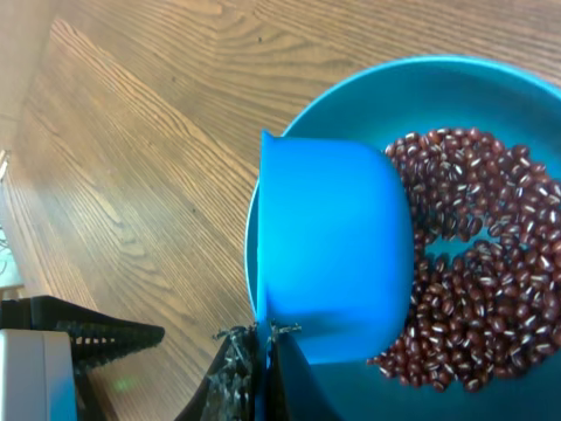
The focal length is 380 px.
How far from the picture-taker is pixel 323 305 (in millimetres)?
107

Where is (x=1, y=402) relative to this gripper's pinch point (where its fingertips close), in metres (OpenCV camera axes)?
(-0.081, 0.023, 0.016)

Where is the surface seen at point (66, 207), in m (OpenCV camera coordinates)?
(-0.342, -0.005, 0.592)

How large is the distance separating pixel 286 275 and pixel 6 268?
12.356ft

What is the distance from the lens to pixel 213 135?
395mm

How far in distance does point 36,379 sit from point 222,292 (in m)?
0.24

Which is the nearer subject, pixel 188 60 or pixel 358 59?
pixel 358 59

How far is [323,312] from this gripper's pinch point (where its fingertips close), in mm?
20

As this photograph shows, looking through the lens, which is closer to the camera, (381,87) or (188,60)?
(381,87)

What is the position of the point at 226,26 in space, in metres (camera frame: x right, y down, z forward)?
(-0.058, -0.196, 0.399)

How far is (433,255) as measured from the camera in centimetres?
20.7

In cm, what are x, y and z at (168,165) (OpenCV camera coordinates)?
(-12.9, -5.2, 43.5)

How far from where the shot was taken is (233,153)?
374 mm

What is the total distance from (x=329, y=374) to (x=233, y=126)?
0.837ft

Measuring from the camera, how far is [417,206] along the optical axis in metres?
0.21

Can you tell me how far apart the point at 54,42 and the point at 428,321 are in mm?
792

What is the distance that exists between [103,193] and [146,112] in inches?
5.35

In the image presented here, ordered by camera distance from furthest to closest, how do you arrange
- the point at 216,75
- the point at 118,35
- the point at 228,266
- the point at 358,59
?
the point at 118,35 > the point at 216,75 > the point at 228,266 > the point at 358,59

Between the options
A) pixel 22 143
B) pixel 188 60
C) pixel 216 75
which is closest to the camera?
pixel 216 75

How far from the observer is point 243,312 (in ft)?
1.14

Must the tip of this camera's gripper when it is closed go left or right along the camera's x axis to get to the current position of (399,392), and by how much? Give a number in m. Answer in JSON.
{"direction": "right", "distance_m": 0.064}

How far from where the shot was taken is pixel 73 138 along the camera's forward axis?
1.970ft

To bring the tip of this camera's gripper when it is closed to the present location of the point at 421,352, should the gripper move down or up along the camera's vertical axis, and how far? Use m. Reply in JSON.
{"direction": "down", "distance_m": 0.038}

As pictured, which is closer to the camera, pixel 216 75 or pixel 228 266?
pixel 228 266

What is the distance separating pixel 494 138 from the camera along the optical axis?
0.19 m

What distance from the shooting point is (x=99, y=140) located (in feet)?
1.79

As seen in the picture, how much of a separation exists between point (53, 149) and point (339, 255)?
689 millimetres
